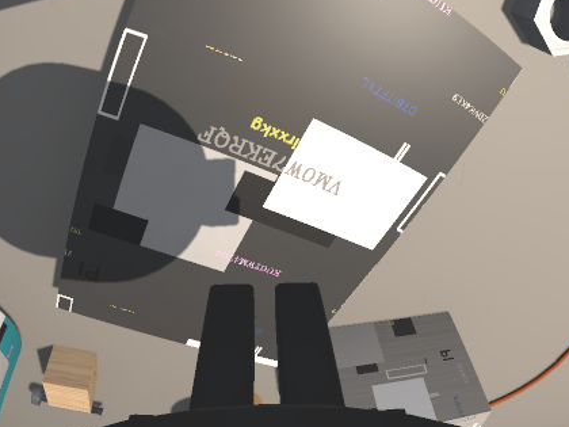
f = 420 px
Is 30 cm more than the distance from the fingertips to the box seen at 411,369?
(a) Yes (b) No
(a) Yes
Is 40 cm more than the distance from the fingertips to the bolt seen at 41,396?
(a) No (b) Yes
(b) Yes
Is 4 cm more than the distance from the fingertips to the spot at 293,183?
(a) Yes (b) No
(b) No
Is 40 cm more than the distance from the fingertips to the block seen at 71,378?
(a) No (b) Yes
(b) Yes
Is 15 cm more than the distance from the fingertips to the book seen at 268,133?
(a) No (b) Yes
(b) Yes
